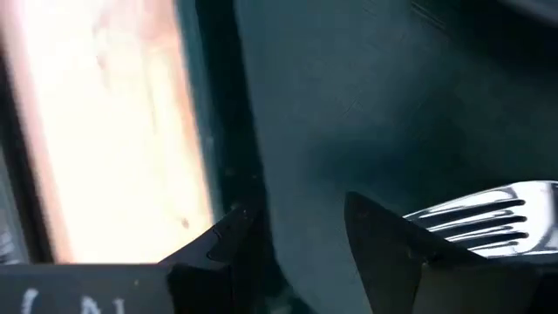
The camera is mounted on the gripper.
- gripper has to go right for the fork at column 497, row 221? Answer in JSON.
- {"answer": true}
